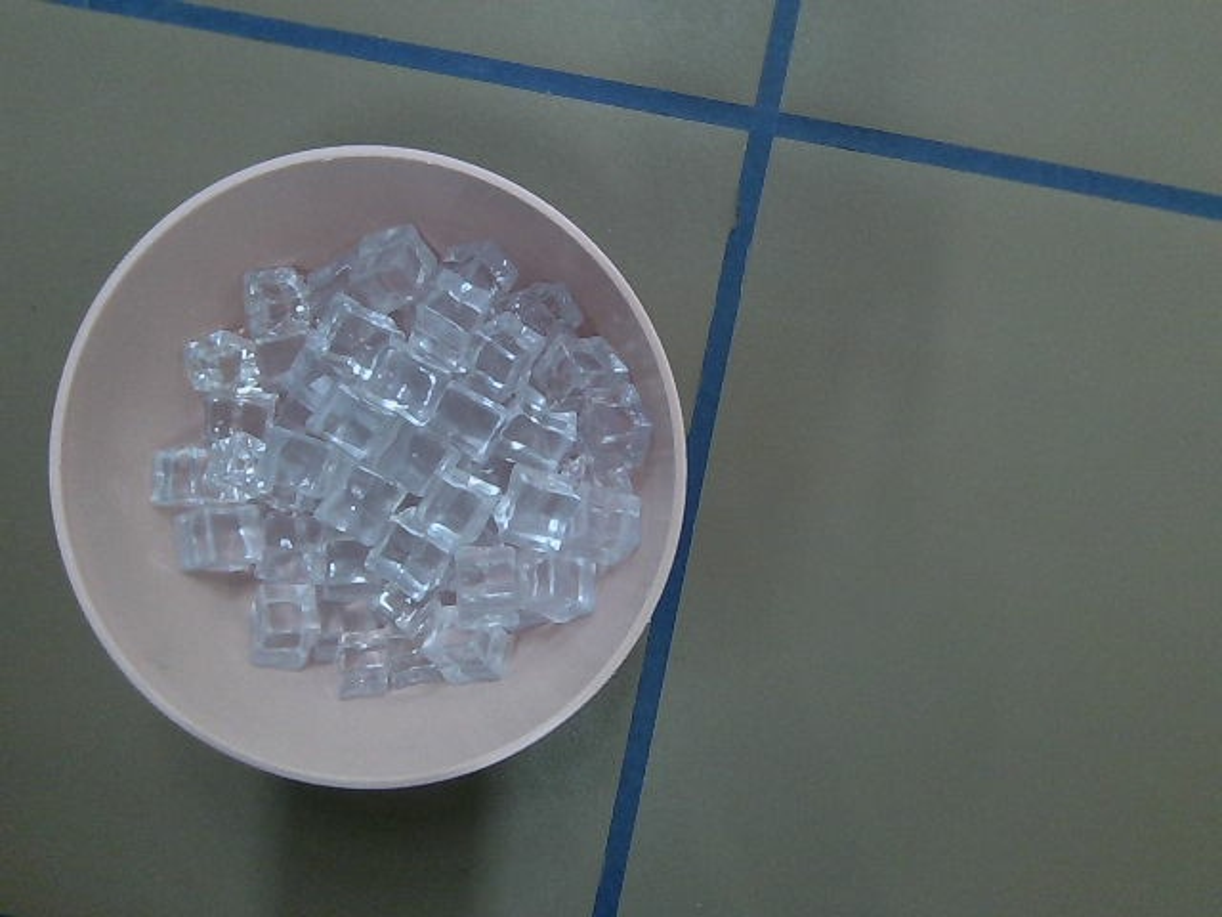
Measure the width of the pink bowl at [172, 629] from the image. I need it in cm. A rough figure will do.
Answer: 20 cm
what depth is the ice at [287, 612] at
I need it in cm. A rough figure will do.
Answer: 33 cm
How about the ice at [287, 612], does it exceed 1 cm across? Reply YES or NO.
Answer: YES
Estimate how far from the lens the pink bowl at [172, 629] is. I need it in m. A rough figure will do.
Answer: 0.31 m
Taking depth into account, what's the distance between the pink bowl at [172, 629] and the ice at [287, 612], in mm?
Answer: 38 mm
